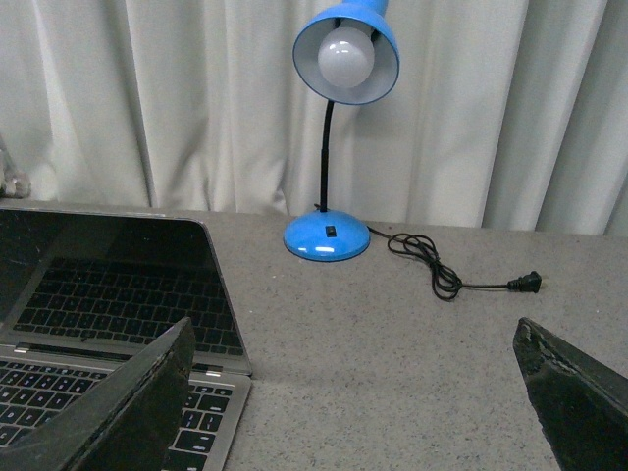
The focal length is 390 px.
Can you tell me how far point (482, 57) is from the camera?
53.8 cm

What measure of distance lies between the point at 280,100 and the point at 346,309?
1.118 ft

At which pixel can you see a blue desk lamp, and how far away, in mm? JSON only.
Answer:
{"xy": [328, 235], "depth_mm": 598}

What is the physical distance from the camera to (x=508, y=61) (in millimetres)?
531

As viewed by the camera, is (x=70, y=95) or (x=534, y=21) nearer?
(x=534, y=21)

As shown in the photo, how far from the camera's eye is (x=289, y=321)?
47.3 cm

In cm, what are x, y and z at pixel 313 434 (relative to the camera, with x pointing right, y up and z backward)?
(-0.1, -17.2, -34.4)

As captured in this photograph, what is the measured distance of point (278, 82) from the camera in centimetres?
59.4

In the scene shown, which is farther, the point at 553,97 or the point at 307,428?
the point at 553,97

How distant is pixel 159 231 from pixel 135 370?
20.9 centimetres

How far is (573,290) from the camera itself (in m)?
0.517

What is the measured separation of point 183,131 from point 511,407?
0.617 metres

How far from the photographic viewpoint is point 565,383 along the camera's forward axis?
0.081 metres

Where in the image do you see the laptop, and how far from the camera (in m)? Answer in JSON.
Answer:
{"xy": [109, 295], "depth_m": 0.337}

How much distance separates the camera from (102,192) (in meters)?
0.737

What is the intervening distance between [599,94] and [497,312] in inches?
14.17

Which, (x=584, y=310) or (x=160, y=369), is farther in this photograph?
(x=584, y=310)

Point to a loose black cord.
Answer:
(442, 270)

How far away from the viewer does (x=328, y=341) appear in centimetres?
44.3

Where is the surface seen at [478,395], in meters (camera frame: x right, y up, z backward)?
(0.160, -0.152, -0.378)
